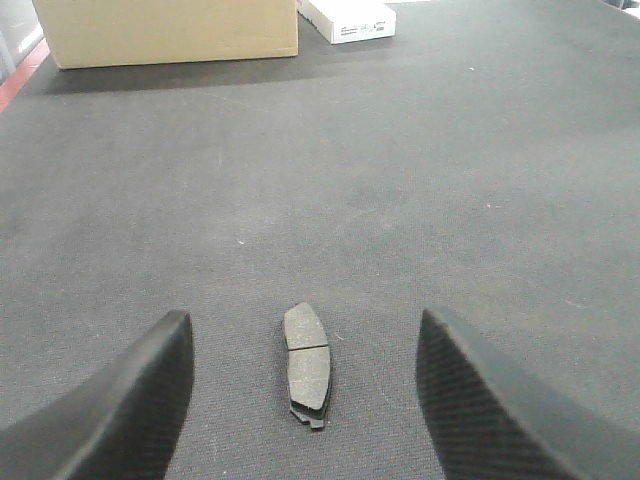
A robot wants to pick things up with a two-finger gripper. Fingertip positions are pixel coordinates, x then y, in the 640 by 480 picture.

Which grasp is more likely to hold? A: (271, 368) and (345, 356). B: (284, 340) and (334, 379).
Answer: A

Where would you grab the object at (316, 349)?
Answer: [[274, 363], [342, 355]]

